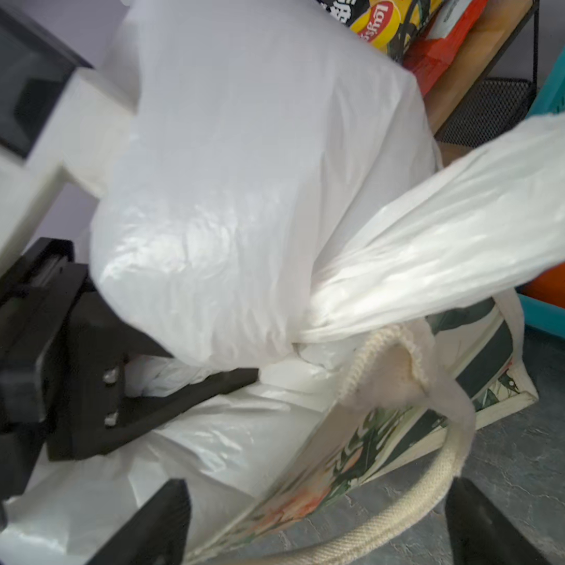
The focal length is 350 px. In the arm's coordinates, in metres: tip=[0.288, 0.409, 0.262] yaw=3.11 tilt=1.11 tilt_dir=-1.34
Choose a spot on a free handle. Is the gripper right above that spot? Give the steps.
Free handle: at (541, 205)
Where the gripper would land: (458, 526)
Gap right in the picture ≈ 0.067 m
Gap up in the picture ≈ 0.040 m
Picture right, in the arm's axes = (cos(yaw), sin(yaw)) = (cos(3.11), sin(3.11)) = (-1.000, 0.032)
Picture up, in the arm's axes = (-sin(yaw), cos(yaw)) = (-0.032, -1.000)
Move = gap right · picture right + gap up · picture up = 0.067 · (-1.000, 0.032) + 0.040 · (-0.032, -1.000) = (-0.068, -0.038) m
New position = tip + move = (0.288, 0.409) + (-0.068, -0.038) = (0.220, 0.371) m
Distance to move = √((-0.068)² + (-0.038)²) = 0.078 m
Lined up (within 0.02 m)? 0.078 ≥ 0.02, so no
